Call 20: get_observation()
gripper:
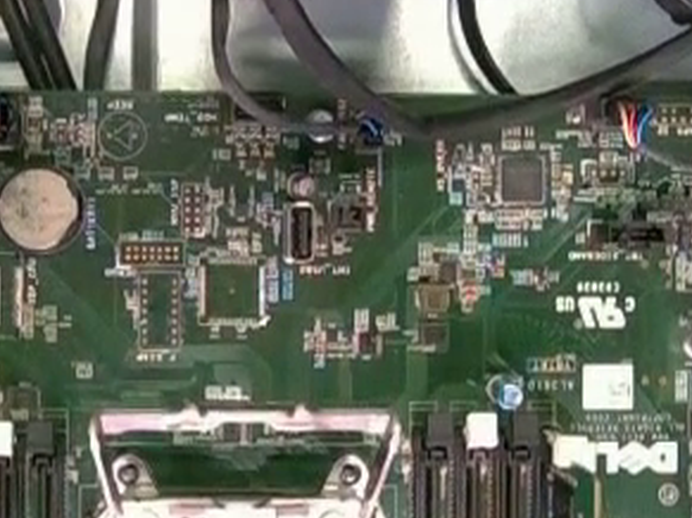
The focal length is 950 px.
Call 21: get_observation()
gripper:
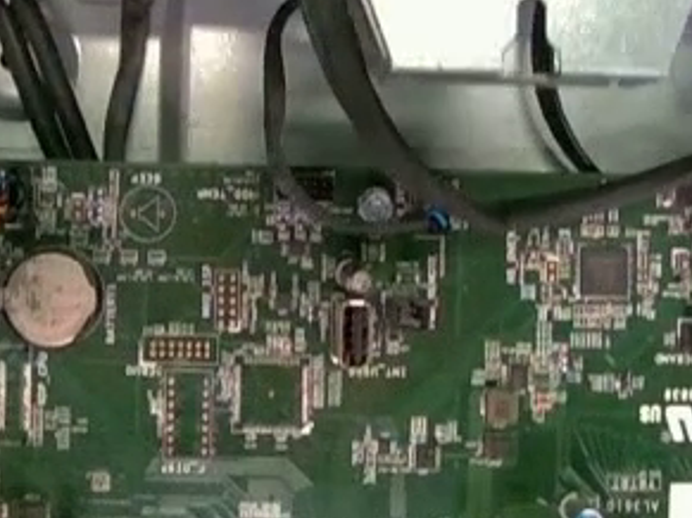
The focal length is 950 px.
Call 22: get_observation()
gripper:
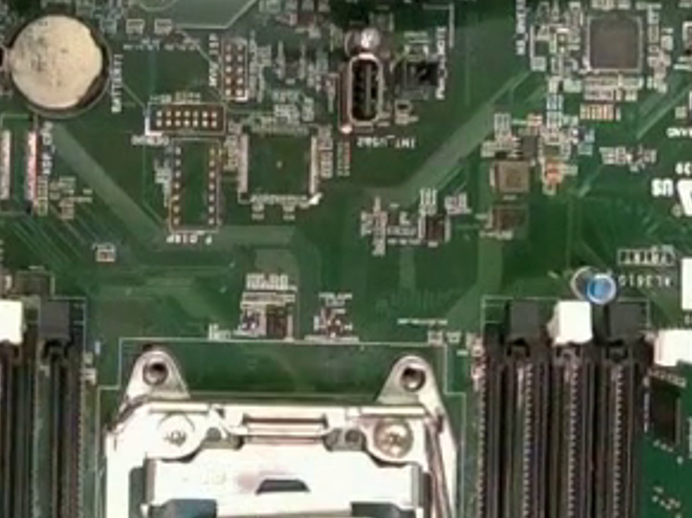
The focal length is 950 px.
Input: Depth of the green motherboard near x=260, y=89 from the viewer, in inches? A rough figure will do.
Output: Close to 8 inches.
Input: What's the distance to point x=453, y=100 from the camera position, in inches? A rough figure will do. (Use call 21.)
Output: 9 inches.
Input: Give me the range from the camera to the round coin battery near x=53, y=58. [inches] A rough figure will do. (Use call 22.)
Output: It's about 8 inches away.
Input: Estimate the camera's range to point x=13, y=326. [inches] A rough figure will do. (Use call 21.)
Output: I'd say 8 inches.
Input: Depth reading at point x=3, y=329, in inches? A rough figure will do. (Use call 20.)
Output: That's 9 inches.
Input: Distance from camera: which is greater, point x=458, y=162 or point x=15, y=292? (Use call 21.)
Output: The more distant is point x=458, y=162.
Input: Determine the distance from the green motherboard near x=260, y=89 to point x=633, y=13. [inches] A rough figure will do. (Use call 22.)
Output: About 3 inches.
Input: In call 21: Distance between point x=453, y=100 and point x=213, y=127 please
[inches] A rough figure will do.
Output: Just about 2 inches.
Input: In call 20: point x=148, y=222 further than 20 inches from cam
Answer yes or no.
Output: No.
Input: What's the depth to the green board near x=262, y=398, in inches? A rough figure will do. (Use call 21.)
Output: I'd say 8 inches.
